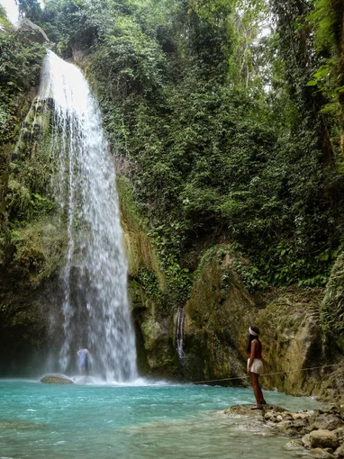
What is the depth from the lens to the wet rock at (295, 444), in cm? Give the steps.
Edge pixels: (285, 446), (303, 446)
Physical size parallel to the image plane ≈ 18.6 cm
Apparent size = 303 - 285 = 18 px
Focal length ≈ 390 px
Depth = focal length * physical size / apparent size = 390 * 18.6 / 18 = 403.0 cm
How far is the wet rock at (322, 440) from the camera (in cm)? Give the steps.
Edge pixels: (309, 438), (338, 440)
Physical size parallel to the image plane ≈ 28.5 cm
Apparent size = sqrt((338 - 309)^2 + (440 - 438)^2) = 29 px
Depth = focal length * physical size / apparent size = 390 * 28.5 / 29 = 383.3 cm
